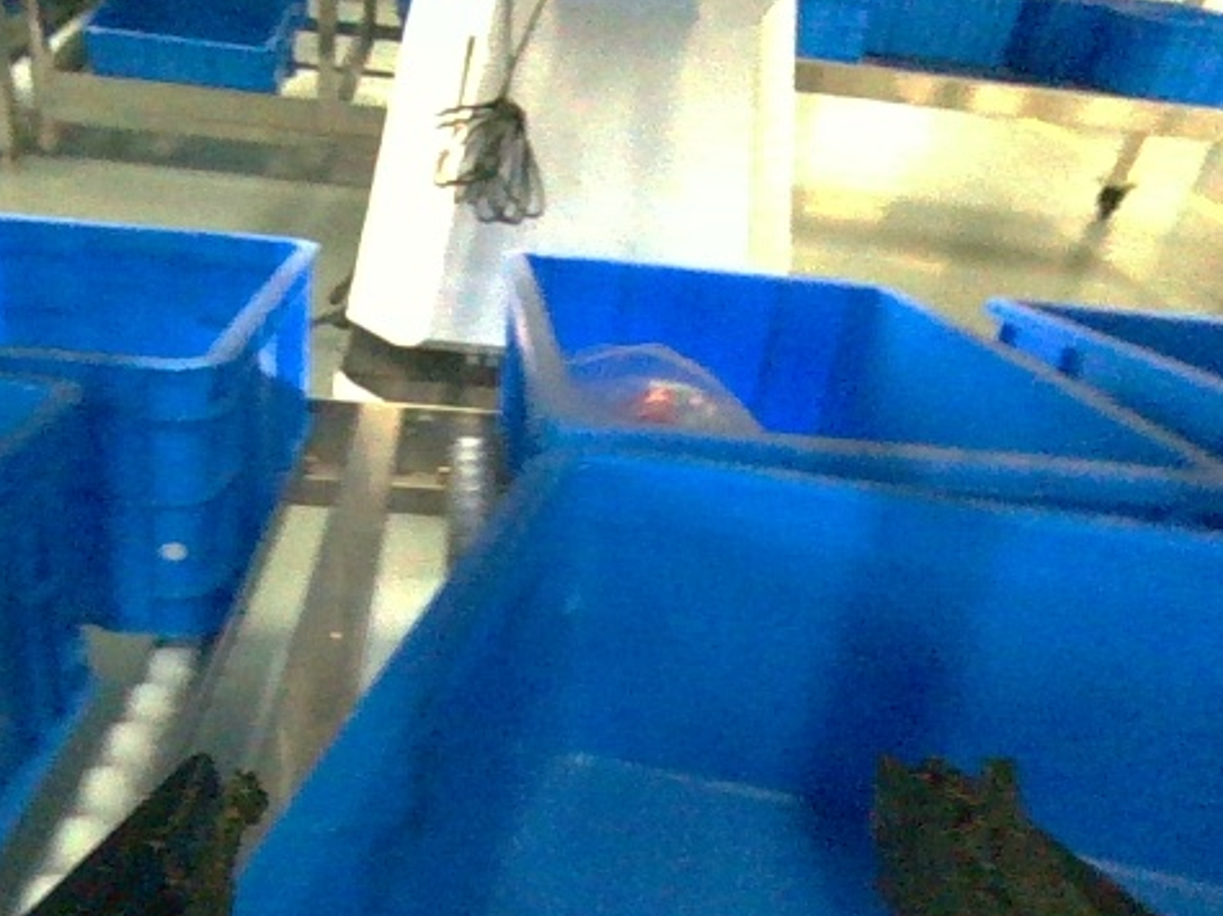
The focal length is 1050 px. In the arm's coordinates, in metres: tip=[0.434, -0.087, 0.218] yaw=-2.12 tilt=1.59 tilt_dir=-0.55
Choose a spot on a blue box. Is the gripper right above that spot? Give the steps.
Blue box: pixel (561, 914)
Spot straight below the gripper: below the picture
Gap right in the picture ≈ 0.050 m
Gap up in the picture ≈ 0.221 m
Picture right, in the arm's axes = (cos(yaw), sin(yaw)) = (cos(-2.12), sin(-2.12)) = (-0.522, -0.853)
Picture up, in the arm's axes = (-sin(yaw), cos(yaw)) = (0.853, -0.522)
Move = gap right × picture right + gap up × picture up = 0.050 × (-0.522, -0.853) + 0.221 × (0.853, -0.522) = (0.162, -0.158) m
Target = tip + move = (0.434, -0.087) + (0.162, -0.158) = (0.596, -0.245) m
Length of the move = √(0.162² + (-0.158)²) = 0.226 m
Lined up (within 0.02 m)? 0.226 ≥ 0.02, so no
